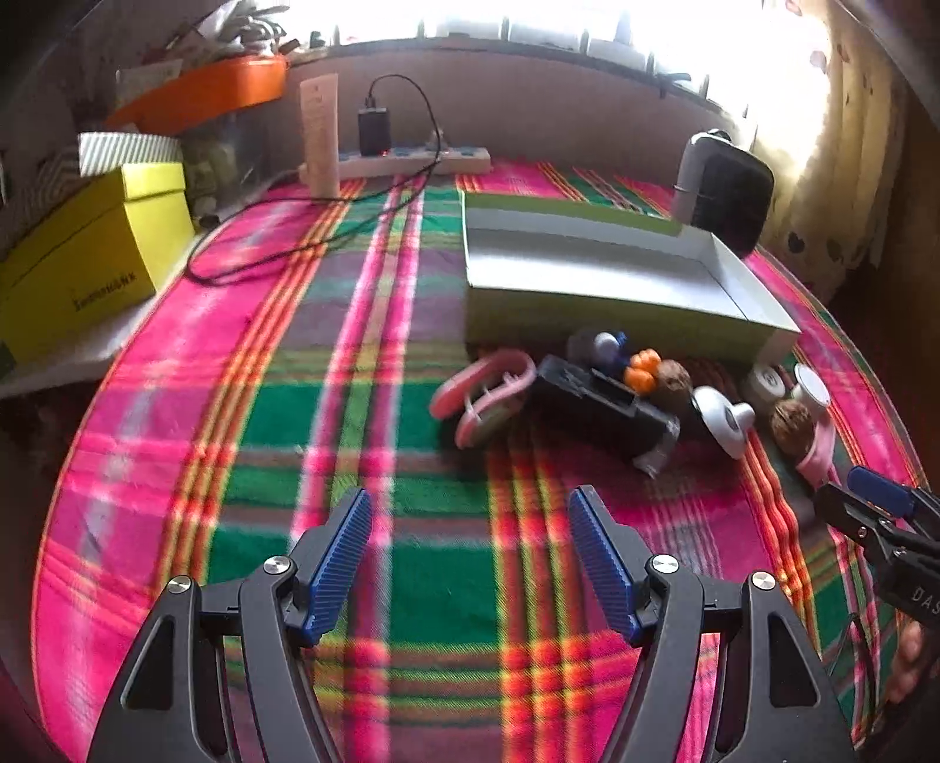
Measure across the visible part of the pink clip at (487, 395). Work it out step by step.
Real span ~ 2.7 cm
Edge pixels: (466, 368), (507, 419)
Span in pixels = sqrt((507 - 466)**2 + (419 - 368)**2) = 65 px
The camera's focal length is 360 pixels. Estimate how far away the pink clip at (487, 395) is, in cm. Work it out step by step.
Depth = focal length * real span / span in pixels = 360 * 2.7 / 65 = 15.0 cm
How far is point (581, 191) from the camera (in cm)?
39.6
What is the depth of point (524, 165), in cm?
46.3
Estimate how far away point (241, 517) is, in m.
0.119
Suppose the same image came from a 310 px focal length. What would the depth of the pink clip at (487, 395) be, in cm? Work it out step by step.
Depth = focal length * real span / span in pixels = 310 * 2.7 / 65 = 12.9 cm
